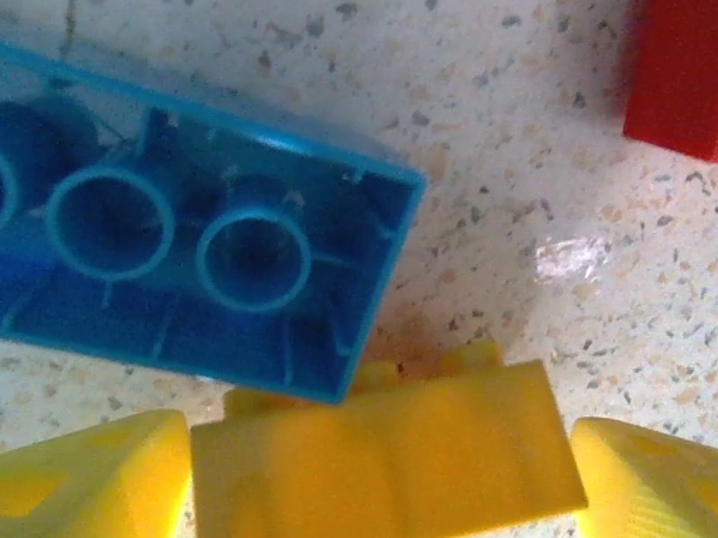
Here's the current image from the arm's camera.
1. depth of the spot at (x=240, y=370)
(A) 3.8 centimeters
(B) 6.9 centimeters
B
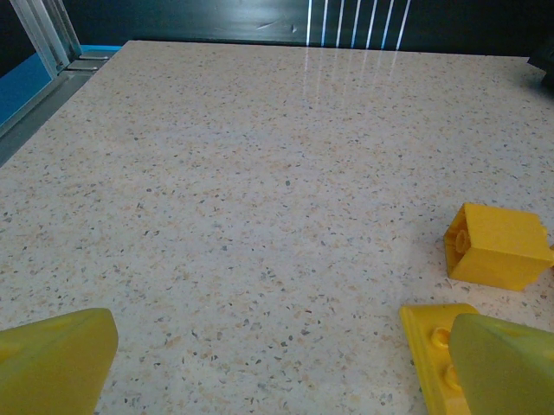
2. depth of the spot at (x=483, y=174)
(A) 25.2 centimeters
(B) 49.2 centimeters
A
